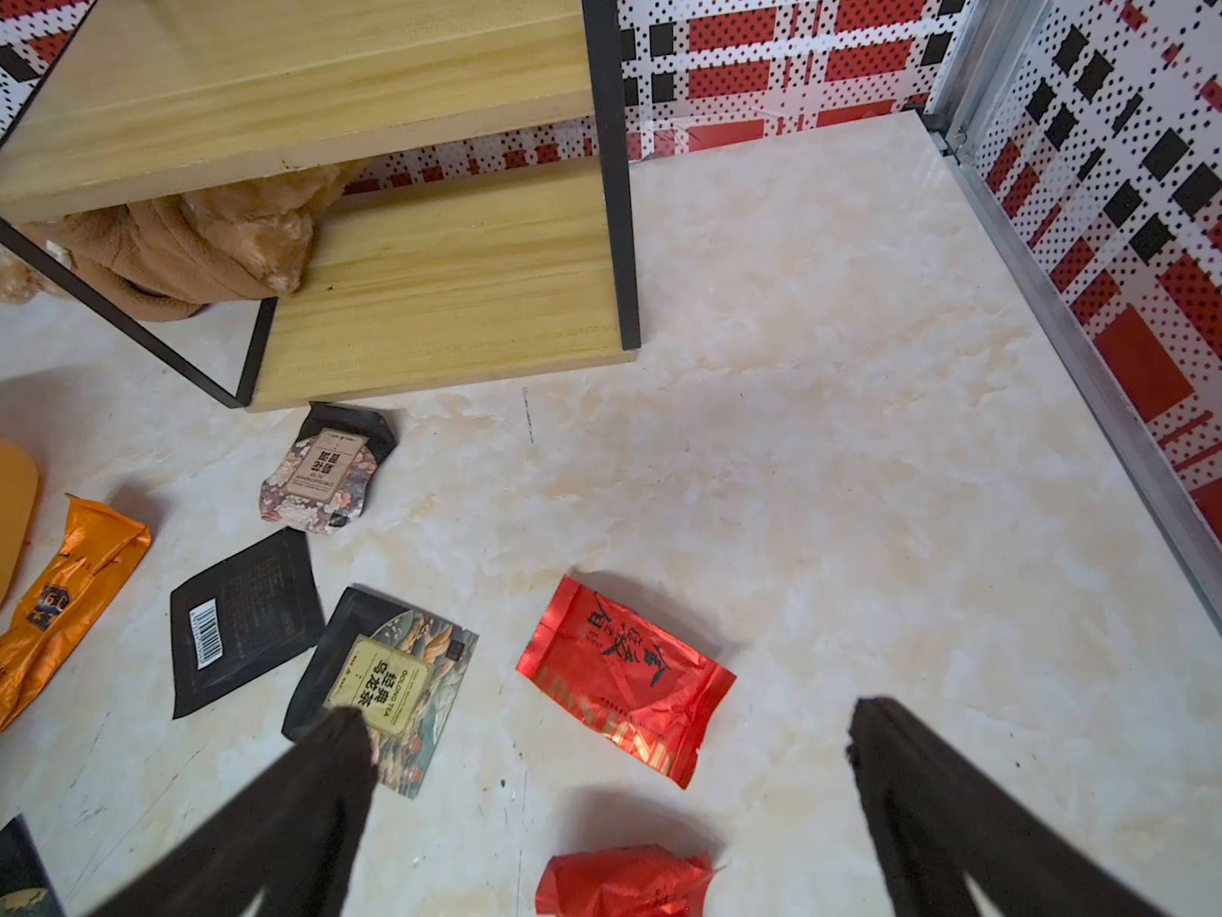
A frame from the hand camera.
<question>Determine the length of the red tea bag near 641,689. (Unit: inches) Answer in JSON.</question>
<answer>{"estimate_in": 4.0}</answer>
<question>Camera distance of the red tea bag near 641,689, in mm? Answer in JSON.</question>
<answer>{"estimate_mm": 260}</answer>
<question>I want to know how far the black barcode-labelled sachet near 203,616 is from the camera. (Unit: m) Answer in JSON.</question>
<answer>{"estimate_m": 0.321}</answer>
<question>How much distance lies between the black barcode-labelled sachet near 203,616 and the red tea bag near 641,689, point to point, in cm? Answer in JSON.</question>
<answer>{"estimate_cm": 27.7}</answer>
